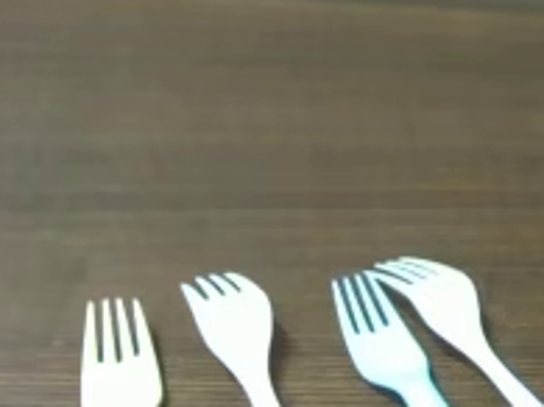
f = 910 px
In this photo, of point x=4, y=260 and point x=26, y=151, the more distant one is point x=26, y=151.
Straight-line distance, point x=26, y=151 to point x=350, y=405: 218 mm.
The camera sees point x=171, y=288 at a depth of 377 mm.
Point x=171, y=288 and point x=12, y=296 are 59 mm apart.
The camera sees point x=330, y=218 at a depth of 414 mm.
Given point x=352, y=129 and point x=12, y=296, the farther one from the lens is point x=352, y=129.
